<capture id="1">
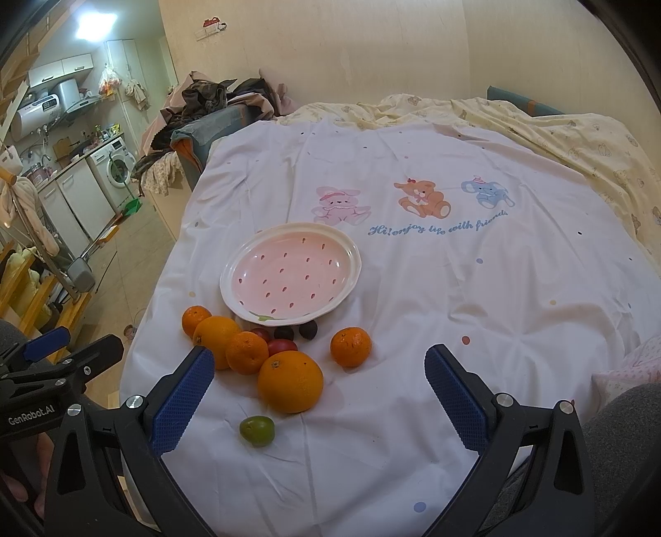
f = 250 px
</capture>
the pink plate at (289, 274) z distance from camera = 37.7 cm.
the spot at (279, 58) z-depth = 119.7 cm.
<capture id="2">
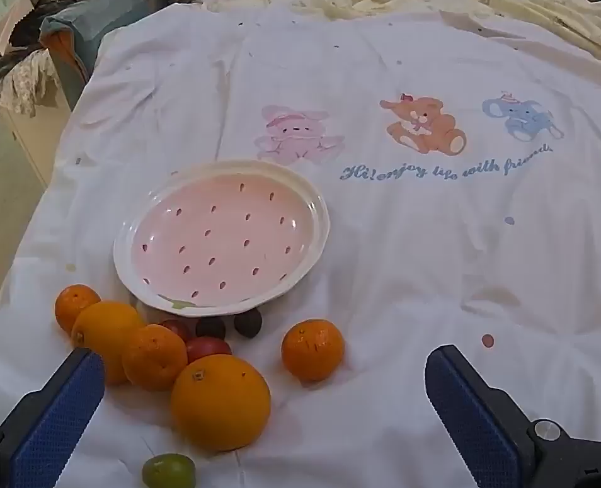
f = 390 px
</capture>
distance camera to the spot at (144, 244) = 35.7 cm.
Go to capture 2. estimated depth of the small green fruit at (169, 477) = 18.5 cm.
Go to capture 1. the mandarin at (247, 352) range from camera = 23.5 cm.
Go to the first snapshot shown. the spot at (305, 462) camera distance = 17.8 cm.
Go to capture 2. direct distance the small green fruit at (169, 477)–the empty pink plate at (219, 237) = 23.6 cm.
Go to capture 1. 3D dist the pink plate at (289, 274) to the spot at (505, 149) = 79.4 cm.
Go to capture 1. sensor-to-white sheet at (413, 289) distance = 31.3 cm.
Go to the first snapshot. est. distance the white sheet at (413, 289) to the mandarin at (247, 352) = 21.5 cm.
